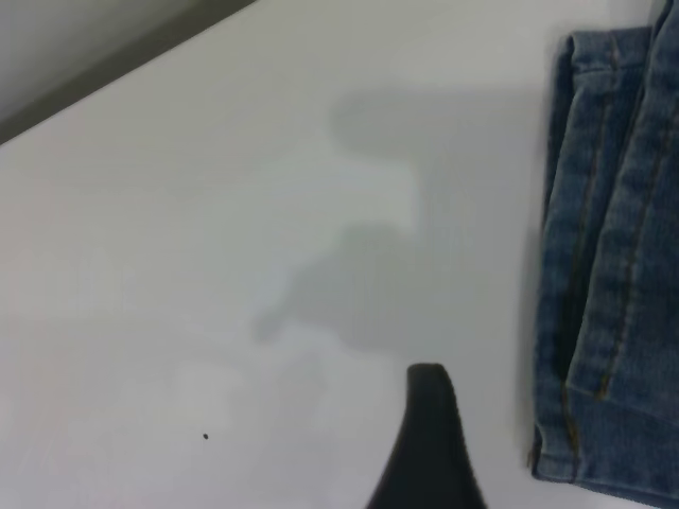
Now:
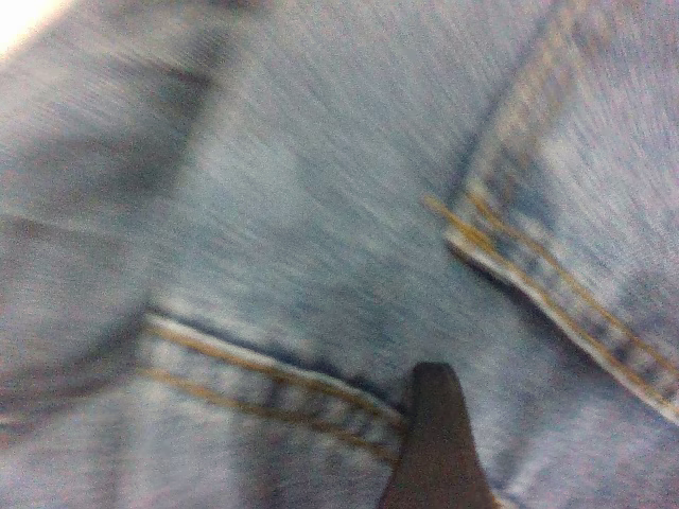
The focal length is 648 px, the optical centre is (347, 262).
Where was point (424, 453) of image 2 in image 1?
on the gripper
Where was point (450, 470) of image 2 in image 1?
on the gripper
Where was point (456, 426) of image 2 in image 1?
on the gripper
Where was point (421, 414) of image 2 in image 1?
on the gripper
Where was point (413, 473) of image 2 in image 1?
on the gripper
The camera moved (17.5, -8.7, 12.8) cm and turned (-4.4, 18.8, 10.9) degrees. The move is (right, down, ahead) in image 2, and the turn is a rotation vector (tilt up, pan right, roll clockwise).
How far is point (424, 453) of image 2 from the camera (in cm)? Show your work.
Match in image 1: it moves with the camera, so can't triangulate
Estimated depth ≈ 9.4 cm
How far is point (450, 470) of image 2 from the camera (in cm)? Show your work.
Match in image 1: it moves with the camera, so can't triangulate
Estimated depth ≈ 8.9 cm
